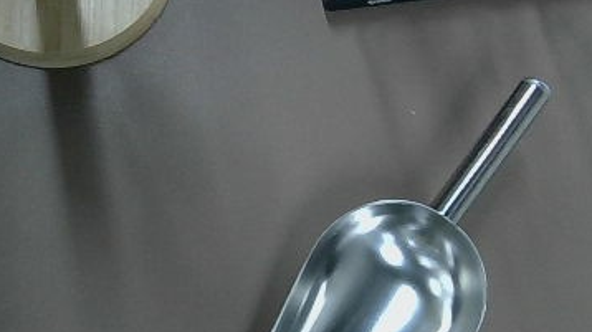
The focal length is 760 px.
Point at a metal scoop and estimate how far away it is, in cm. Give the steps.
Pixel: (386, 303)
Opposite edges: (337, 220), (484, 298)
Size in pixels = sqrt((484 - 337)**2 + (298 - 220)**2) = 166 px
True size ~ 8.8 cm
Depth = focal length * true size / size in pixels = 760 * 8.8 / 166 = 40.3 cm
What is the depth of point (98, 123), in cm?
45.1
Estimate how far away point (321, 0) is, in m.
0.482
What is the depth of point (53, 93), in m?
0.453
